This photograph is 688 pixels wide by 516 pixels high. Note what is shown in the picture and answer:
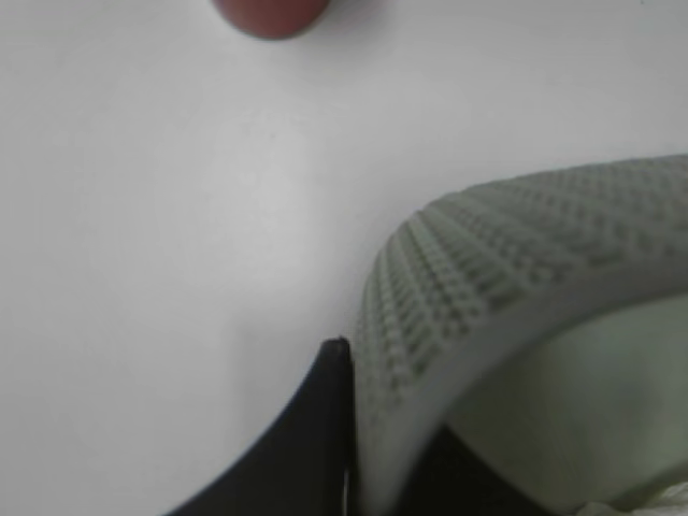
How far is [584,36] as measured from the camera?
243 mm

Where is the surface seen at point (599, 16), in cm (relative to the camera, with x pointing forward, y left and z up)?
(24.2, -11.6, 10.2)

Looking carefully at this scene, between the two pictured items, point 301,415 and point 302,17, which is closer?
point 301,415

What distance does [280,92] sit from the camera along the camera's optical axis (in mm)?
241

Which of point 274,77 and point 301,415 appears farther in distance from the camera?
point 274,77

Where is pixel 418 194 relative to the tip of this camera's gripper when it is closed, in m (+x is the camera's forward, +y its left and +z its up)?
(0.125, -0.032, 0.053)

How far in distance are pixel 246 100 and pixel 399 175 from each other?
3.06 inches

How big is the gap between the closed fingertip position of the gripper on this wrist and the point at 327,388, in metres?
0.03

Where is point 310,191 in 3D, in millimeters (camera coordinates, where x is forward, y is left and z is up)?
(244, 16, 22)

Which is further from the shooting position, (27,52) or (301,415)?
(27,52)

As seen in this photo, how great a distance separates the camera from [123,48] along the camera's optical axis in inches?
9.36

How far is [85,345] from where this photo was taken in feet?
0.80

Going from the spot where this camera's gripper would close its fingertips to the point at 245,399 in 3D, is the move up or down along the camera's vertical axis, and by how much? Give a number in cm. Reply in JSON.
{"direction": "down", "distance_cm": 4.3}

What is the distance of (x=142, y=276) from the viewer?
0.801ft

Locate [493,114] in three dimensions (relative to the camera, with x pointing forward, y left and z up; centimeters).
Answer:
(24.4, -6.9, 5.8)

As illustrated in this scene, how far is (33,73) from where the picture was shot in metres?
0.24

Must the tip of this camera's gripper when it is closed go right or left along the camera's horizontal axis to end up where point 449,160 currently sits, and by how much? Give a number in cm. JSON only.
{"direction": "right", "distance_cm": 4.7}

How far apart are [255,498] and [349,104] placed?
20.2 cm

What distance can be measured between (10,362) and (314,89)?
0.613 ft

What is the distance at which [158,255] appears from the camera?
0.24 metres

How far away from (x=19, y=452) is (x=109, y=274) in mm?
93

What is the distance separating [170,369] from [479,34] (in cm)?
20.9

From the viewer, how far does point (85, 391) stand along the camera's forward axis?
0.25 m

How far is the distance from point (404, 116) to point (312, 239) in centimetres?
7.1

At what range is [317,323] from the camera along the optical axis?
0.25 m
